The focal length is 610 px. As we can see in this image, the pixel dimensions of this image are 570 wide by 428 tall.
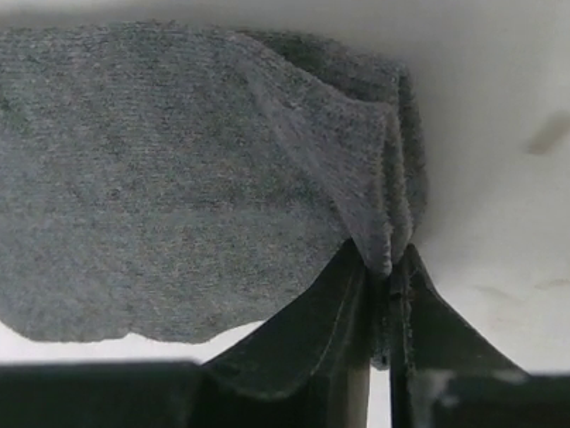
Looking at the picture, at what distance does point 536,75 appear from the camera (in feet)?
0.361

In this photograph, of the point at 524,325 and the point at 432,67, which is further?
the point at 524,325

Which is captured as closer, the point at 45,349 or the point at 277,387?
the point at 277,387

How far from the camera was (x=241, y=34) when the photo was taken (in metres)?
0.117

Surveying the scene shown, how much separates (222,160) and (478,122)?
5.4cm

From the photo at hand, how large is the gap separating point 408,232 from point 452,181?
15 millimetres

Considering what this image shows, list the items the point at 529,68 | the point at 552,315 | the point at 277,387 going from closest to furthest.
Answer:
the point at 277,387
the point at 529,68
the point at 552,315

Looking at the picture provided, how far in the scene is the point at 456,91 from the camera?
117 mm

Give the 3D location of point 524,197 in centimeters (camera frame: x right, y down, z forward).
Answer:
(5.3, -0.4, 13.0)

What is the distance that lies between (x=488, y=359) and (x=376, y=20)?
0.067 meters

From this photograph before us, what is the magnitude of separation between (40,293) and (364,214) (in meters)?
0.102

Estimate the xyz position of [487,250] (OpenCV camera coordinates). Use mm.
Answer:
(49, 9, 143)

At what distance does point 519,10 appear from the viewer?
10.3 centimetres

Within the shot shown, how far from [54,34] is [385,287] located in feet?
0.269

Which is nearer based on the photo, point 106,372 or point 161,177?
point 106,372

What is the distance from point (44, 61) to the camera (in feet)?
0.422

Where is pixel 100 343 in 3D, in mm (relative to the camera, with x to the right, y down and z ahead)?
(-56, 41, 209)

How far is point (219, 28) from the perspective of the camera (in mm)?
116

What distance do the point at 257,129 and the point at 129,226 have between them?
46 millimetres

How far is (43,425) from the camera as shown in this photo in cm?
3.6

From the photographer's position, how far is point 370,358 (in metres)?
0.123

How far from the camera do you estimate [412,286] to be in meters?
0.109

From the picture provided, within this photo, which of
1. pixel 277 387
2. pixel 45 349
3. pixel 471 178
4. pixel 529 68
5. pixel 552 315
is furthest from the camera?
pixel 45 349
